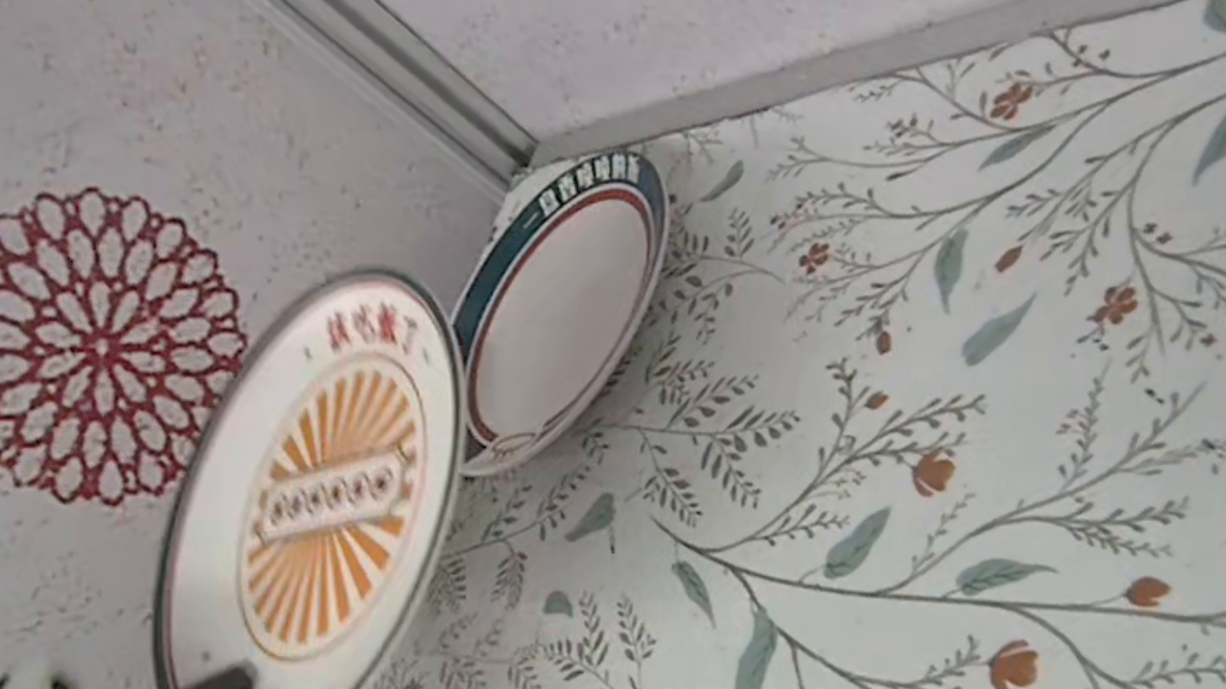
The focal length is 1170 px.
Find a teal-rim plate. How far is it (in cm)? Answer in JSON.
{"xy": [563, 330], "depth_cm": 60.7}
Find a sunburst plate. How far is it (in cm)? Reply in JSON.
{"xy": [311, 518], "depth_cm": 44.8}
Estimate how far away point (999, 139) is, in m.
0.436
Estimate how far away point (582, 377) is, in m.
0.571
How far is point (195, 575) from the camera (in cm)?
47.3
